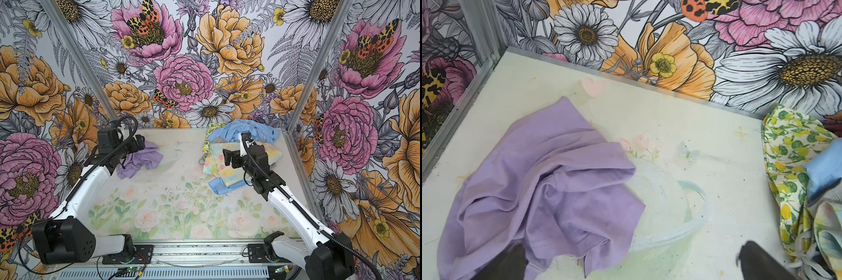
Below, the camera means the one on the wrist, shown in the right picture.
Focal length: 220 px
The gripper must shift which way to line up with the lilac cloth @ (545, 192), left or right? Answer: Left.
